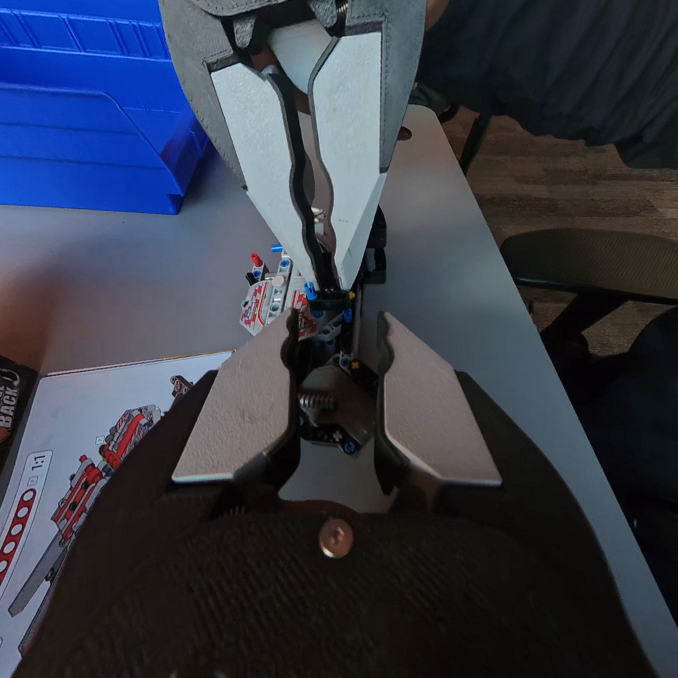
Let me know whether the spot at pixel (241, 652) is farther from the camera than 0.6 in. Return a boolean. True
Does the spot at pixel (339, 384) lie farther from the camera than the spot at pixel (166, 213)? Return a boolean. False
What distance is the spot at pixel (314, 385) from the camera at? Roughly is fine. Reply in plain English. From where the picture was taken, the spot at pixel (314, 385) is about 6 in away.
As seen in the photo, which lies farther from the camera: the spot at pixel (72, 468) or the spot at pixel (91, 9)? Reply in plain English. In this photo, of the spot at pixel (72, 468) and the spot at pixel (91, 9), the more distant one is the spot at pixel (91, 9).
